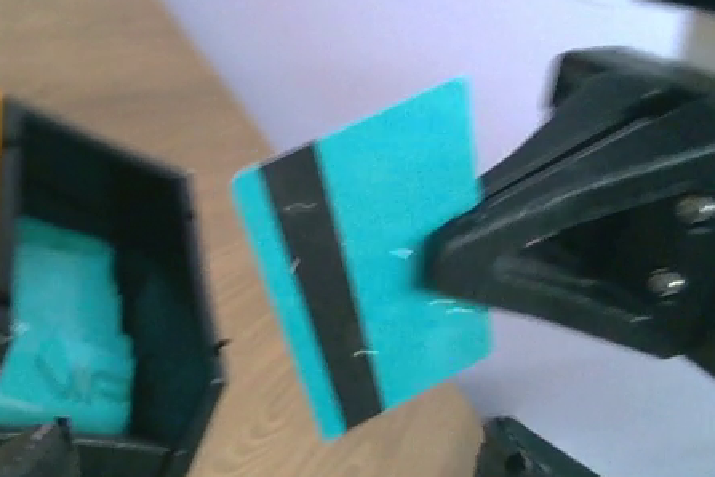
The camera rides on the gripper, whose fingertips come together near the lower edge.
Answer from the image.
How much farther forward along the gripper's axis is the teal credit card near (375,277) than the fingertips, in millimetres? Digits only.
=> 57
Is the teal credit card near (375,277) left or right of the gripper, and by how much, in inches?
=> 0.9 to the right
